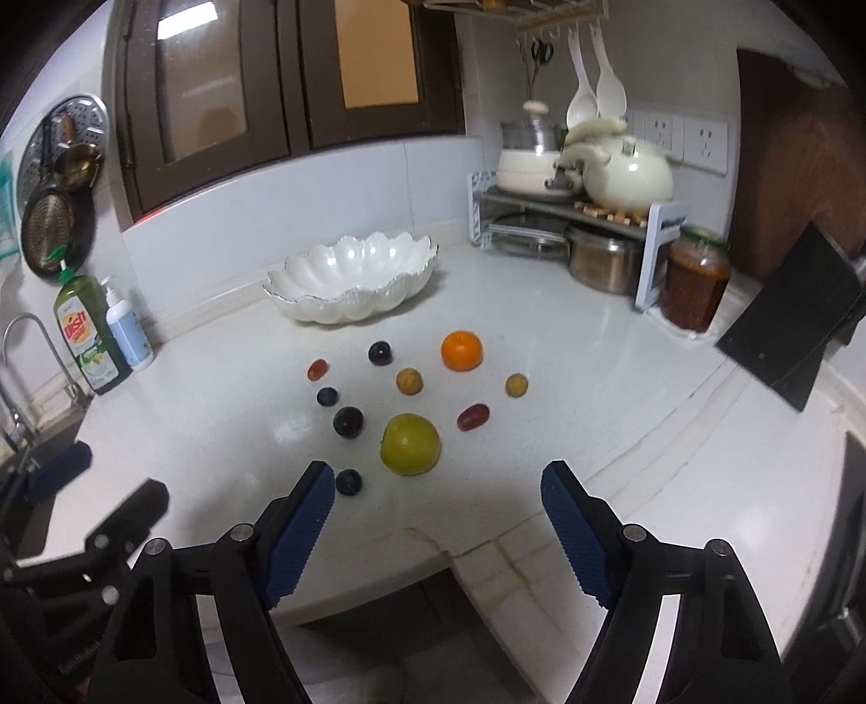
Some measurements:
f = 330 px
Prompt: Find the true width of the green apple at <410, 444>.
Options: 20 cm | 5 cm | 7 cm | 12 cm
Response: 5 cm

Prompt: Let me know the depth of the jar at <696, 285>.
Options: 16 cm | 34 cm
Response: 34 cm

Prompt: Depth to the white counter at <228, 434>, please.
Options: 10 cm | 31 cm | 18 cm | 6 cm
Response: 31 cm

